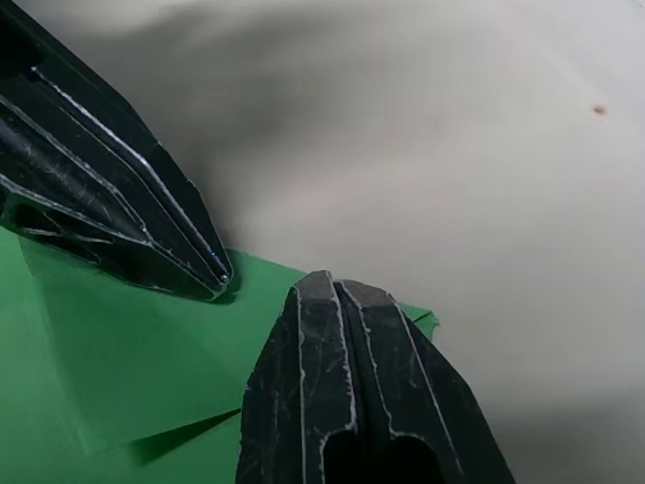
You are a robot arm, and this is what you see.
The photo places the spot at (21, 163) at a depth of 8.1 centimeters.
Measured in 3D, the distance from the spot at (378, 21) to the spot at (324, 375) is 12.8 centimeters.
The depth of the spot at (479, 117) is 13.8 centimeters.
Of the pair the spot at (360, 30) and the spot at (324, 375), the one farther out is the spot at (360, 30).
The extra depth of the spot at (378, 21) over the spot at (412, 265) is 4.7 centimeters.
